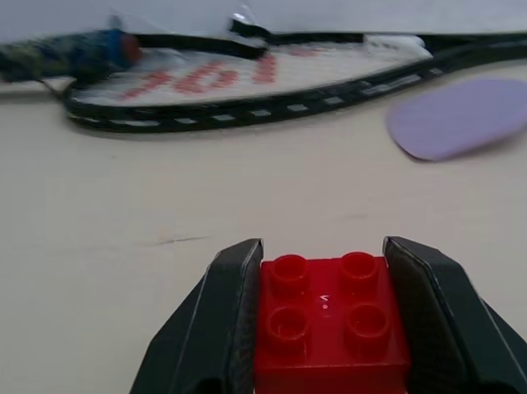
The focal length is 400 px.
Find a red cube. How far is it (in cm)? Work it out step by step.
Position in the image: (329, 356)
Endpoints: (255, 356), (408, 351)
Apparent span = √((408 − 255)² + (356 − 351)²) = 153 px
Actual span ≈ 2.9 cm
Depth = focal length × actual span / apparent span = 400 × 2.9 / 153 = 7.6 cm
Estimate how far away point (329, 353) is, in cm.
7.6
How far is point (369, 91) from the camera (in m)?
0.34
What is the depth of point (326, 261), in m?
0.09
